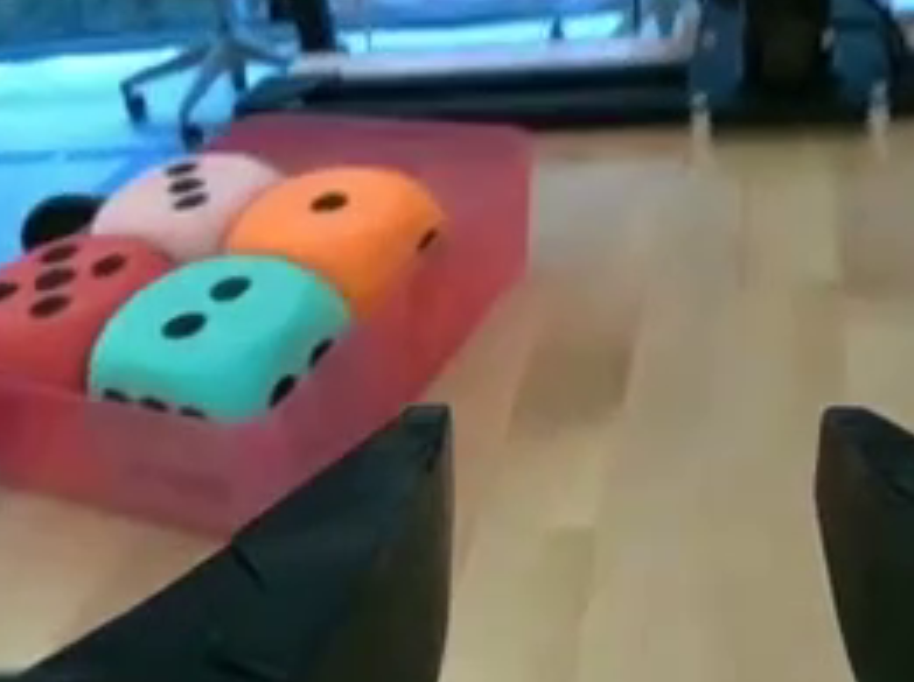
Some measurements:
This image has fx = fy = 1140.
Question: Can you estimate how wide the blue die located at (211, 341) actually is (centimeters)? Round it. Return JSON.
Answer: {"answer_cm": 8}

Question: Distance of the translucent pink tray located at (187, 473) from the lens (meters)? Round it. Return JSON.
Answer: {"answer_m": 0.42}

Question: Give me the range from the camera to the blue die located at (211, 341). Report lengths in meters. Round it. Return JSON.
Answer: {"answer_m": 0.41}

